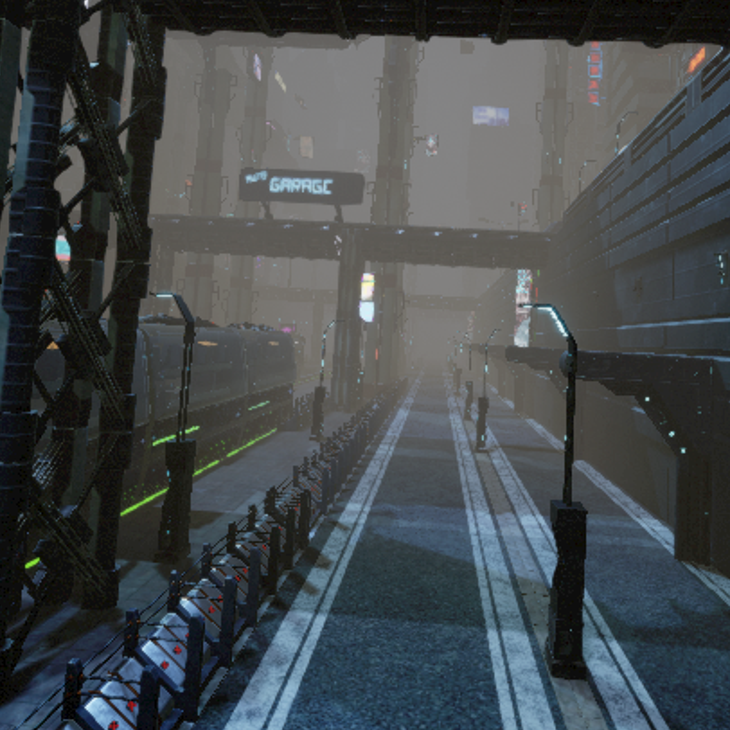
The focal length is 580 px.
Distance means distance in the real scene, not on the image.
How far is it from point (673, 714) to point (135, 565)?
10028mm

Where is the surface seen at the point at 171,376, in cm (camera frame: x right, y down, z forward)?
(-622, 24, 1937)

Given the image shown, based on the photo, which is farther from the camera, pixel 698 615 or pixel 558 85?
pixel 558 85

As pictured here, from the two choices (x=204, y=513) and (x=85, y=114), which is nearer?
(x=85, y=114)

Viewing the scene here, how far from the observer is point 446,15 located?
8509 mm

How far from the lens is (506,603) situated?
1164 cm

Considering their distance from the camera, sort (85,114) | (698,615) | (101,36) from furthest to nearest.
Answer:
(698,615), (101,36), (85,114)

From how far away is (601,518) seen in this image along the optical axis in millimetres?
17376

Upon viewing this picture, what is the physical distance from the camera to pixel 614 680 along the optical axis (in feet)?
30.1

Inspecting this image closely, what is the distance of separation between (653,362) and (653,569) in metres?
4.80

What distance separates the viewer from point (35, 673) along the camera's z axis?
29.5ft

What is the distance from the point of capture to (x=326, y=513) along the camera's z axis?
1650 cm

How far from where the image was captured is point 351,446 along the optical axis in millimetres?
21209

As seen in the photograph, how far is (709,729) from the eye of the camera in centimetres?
811

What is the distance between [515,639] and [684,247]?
39.1ft

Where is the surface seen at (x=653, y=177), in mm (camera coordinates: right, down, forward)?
(9538, -6230, 17767)

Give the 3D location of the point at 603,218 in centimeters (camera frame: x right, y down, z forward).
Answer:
(1027, -636, 2351)

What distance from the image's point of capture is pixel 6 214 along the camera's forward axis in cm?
3950

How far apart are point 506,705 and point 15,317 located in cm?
850

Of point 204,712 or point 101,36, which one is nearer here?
point 204,712

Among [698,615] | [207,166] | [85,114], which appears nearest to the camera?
[85,114]

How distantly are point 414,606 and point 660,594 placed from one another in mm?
5312

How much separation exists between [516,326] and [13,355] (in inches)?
1833
